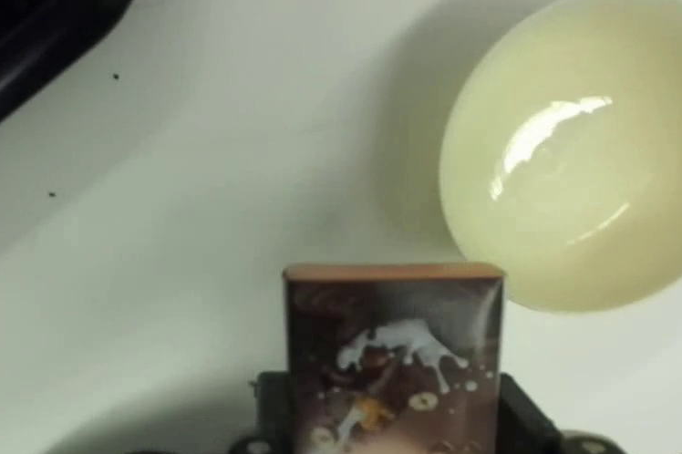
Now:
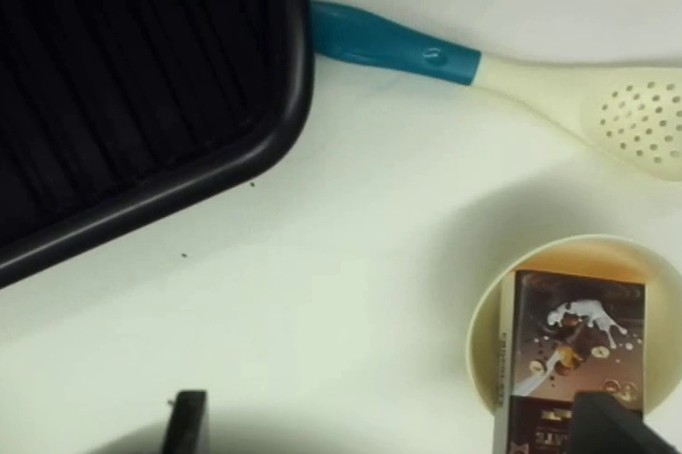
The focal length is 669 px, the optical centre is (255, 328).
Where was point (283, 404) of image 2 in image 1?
[230, 369]
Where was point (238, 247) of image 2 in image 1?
[118, 167]
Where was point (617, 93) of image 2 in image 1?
out of view
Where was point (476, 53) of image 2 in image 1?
out of view
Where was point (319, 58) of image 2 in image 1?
out of view
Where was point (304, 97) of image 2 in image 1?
out of view
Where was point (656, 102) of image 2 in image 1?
out of view
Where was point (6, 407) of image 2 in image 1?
out of view
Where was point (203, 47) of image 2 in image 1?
out of view
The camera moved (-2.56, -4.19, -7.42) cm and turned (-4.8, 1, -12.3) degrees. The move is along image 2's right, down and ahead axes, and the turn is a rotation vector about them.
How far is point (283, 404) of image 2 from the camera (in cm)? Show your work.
Same point in image 1: (230, 369)
Lens distortion: small
With the camera's turn undone = (230, 369) rotated by (4.8, -1, 12.3) degrees = (216, 306)
Disparity in y = 306 - 404 = -98 px
Pixels from centre = 306 - 328 = -22 px
Depth = (focal length · move down - pixels from centre · move ahead) / disparity = (669 · (-4.19) - (-22) · (-7.42)) / (-98) = (-2803.11 - 163.24) / (-98) = -2966.35 / (-98) = 30.3 cm
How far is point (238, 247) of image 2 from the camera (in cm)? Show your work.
Same point in image 1: (118, 167)
Lens distortion: small
With the camera's turn undone = (118, 167) rotated by (4.8, -1, 12.3) degrees = (147, 78)
Disparity in y = 78 - 247 = -169 px
Pixels from centre = 78 - 328 = -250 px
Depth = (focal length · move down - pixels from centre · move ahead) / disparity = (669 · (-4.19) - (-250) · (-7.42)) / (-169) = (-2803.11 - 1855) / (-169) = -4658.11 / (-169) = 27.6 cm
